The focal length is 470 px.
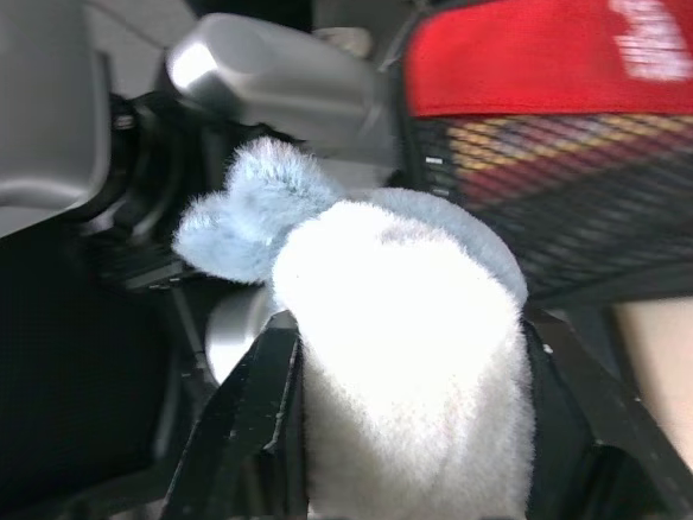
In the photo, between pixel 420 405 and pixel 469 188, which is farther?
pixel 469 188

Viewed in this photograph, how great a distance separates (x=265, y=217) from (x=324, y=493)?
50 millimetres

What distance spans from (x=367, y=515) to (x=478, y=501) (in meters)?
0.018

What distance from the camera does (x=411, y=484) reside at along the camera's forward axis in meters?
0.072

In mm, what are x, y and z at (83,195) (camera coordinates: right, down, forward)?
(-105, -26, 186)

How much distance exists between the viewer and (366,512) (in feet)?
0.240

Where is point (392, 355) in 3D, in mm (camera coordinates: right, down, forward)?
(7, 15, 75)

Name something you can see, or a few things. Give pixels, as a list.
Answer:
- mesh (568, 163)

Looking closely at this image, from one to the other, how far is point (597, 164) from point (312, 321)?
0.433 feet

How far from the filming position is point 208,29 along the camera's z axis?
323 mm

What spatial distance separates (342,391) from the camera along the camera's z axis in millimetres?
75

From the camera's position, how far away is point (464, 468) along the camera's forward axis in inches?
2.85

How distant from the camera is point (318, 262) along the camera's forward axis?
8.0 cm

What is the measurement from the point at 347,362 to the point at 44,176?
151mm

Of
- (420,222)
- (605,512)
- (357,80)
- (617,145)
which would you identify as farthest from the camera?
(357,80)

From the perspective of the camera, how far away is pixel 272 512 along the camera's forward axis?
0.064 metres

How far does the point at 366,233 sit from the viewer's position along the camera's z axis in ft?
0.268

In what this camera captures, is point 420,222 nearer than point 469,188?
Yes
